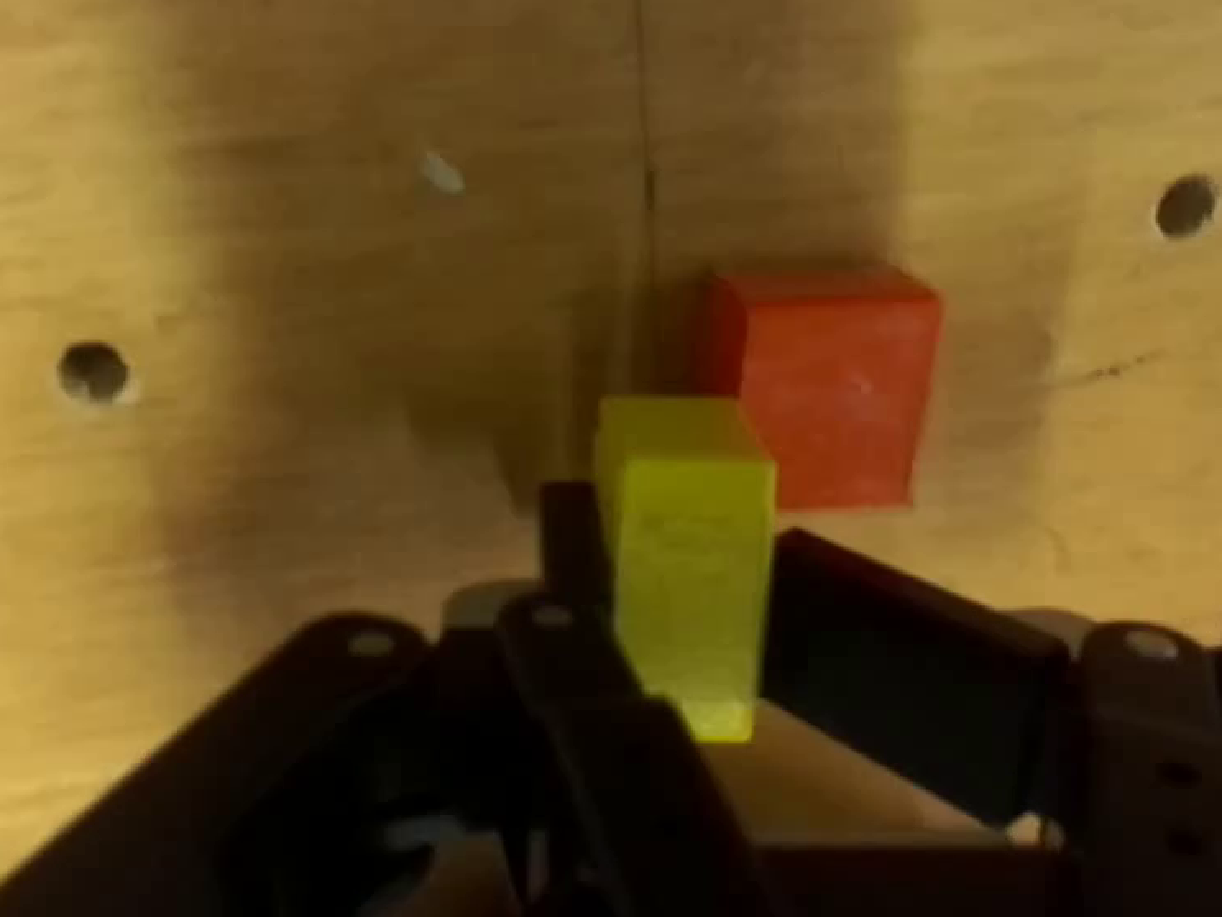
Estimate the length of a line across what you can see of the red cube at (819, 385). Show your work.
Physical size ≈ 3.2 cm
Edges: (694, 371), (930, 399)
Size in the image = √((930 - 694)² + (399 - 371)²) = 238 px
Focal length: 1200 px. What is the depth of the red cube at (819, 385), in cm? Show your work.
Distance = focal length × physical size / size in the image = 1200 × 3.2 / 238 = 16.1 cm
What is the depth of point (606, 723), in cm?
10.0
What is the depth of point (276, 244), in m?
0.16
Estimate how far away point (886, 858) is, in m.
0.09
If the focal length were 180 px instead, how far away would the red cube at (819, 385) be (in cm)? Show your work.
Distance = focal length × physical size / size in the image = 180 × 3.2 / 238 = 2.4 cm
